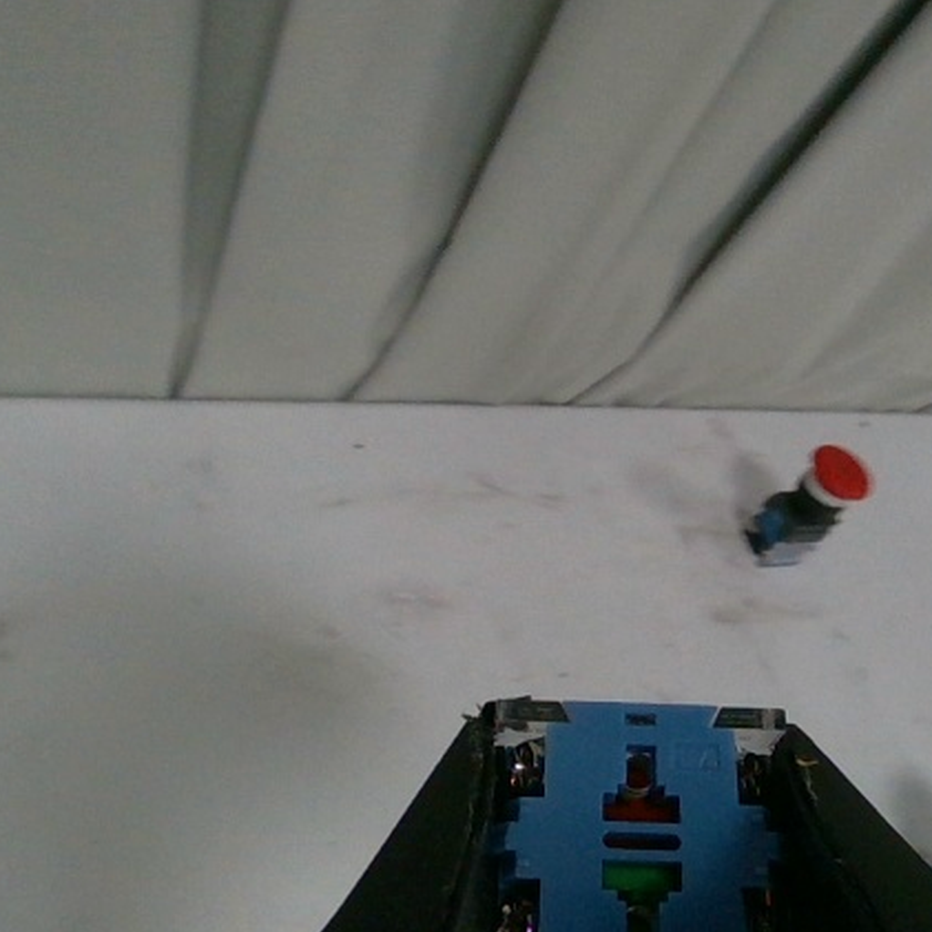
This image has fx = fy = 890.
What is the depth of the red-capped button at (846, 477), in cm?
48.5
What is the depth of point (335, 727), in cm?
36.2
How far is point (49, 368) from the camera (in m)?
0.373
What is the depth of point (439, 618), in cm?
41.2
